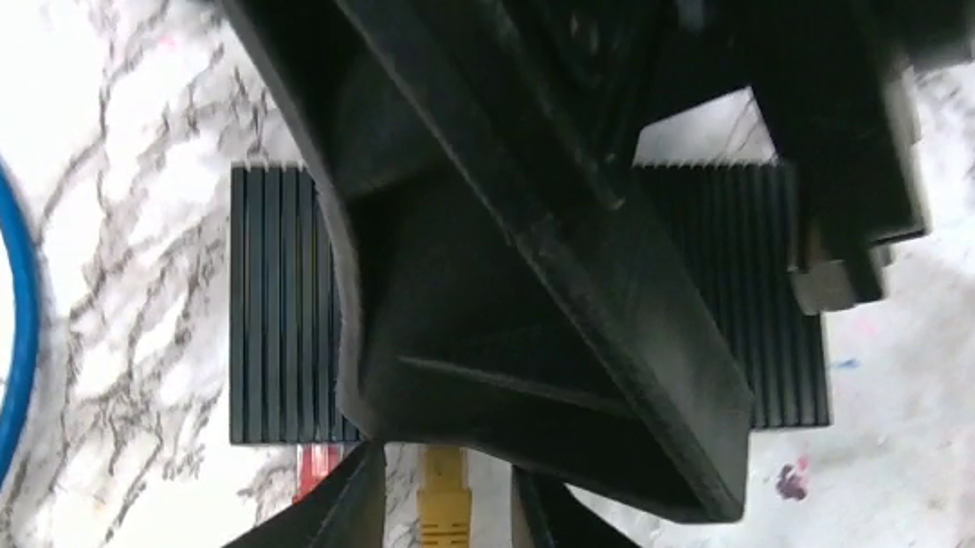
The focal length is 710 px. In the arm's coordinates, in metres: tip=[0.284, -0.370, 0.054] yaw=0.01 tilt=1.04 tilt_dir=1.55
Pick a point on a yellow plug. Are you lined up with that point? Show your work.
Yellow plug: at (444, 496)
Where the gripper would land if it went straight down: (447, 458)
Gap right in the picture ≈ 0.000 m
Gap up in the picture ≈ -0.008 m
Picture right, in the arm's axes = (cos(yaw), sin(yaw)) = (cos(0.01), sin(0.01)) = (1.000, 0.010)
Picture up, in the arm's axes = (-sin(yaw), cos(yaw)) = (-0.010, 1.000)
Move = gap right × picture right + gap up × picture up = 0.000 × (1.000, 0.010) + (-0.008) × (-0.010, 1.000) = (0.000, -0.008) m
New position = tip + move = (0.284, -0.370) + (0.000, -0.008) = (0.284, -0.378) m
Distance to move = √(0.000² + (-0.008)²) = 0.008 m
Lined up (within 0.02 m)? 0.008 < 0.02, so yes
